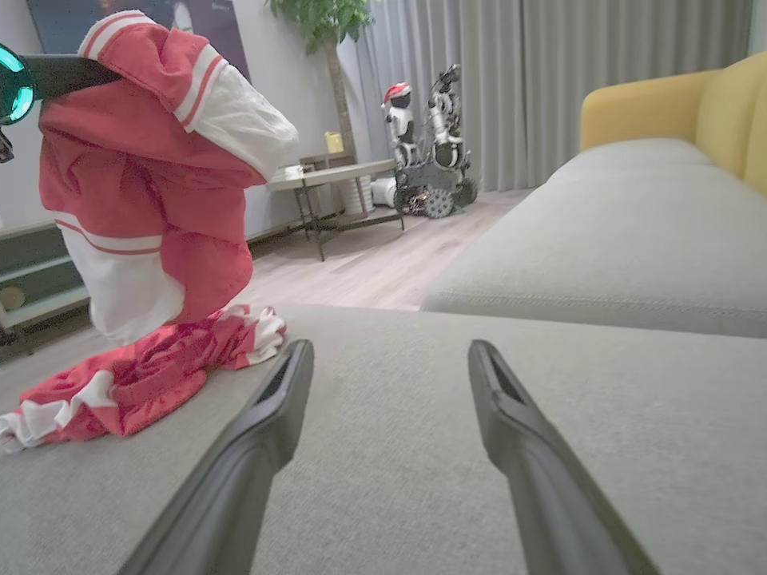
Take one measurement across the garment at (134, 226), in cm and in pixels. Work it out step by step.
Real span ≈ 23.9 cm
Opposite edges: (99, 330), (200, 37)
Span in the image = √((200 − 99)² + (330 − 37)²) = 310 px
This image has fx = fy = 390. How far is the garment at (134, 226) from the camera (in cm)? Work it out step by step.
Distance = focal length × real span ÷ span in the image = 390 × 23.9 ÷ 310 = 30.1 cm
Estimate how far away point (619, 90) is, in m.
2.222
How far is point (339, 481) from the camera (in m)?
0.224
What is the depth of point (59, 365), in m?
1.441
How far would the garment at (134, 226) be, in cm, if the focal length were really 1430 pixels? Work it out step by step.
Distance = focal length × real span ÷ span in the image = 1430 × 23.9 ÷ 310 = 110.2 cm
